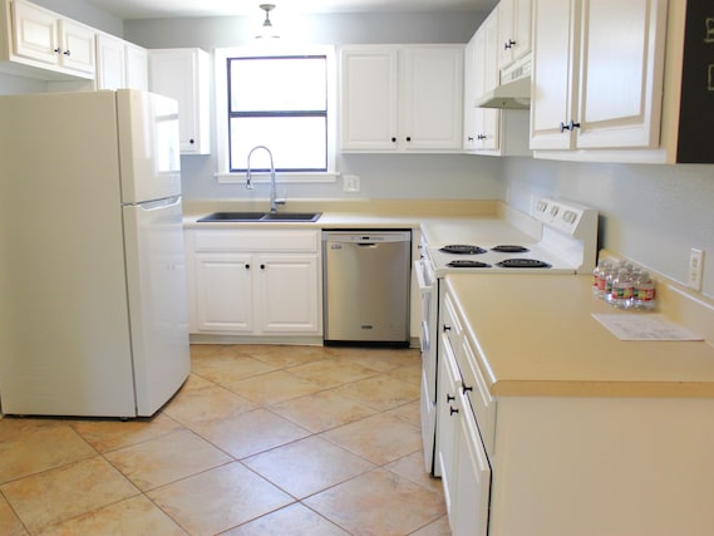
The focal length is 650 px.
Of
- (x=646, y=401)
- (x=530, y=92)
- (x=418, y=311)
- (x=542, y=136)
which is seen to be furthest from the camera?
(x=418, y=311)

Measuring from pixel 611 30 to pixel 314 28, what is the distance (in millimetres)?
3411

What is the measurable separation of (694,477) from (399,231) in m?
2.96

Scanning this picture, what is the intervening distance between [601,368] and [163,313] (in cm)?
245

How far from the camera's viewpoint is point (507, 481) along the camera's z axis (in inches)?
56.3

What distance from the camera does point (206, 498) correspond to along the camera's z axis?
2.54 m

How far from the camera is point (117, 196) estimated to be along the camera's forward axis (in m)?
3.04

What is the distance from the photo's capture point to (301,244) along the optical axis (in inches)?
170

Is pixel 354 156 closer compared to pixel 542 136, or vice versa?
pixel 542 136

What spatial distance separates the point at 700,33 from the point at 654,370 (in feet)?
2.30

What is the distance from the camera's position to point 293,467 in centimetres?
278

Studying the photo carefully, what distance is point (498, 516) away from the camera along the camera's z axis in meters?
1.44

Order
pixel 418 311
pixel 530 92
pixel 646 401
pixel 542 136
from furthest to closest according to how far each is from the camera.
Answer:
pixel 418 311 → pixel 530 92 → pixel 542 136 → pixel 646 401

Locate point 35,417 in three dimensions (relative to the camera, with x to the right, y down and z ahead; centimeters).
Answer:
(-164, 76, 329)

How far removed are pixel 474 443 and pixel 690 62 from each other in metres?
0.97

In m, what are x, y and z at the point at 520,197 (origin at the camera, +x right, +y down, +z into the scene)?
(1.02, -0.44, 4.06)

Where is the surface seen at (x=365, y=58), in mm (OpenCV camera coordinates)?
(59, -1425, 4415)

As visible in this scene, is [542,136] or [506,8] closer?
[542,136]

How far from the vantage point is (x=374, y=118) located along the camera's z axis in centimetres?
447

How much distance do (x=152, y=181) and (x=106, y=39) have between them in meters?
1.27

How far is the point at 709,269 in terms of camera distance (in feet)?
5.65

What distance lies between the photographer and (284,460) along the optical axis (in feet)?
9.34

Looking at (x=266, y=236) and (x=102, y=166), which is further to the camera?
(x=266, y=236)
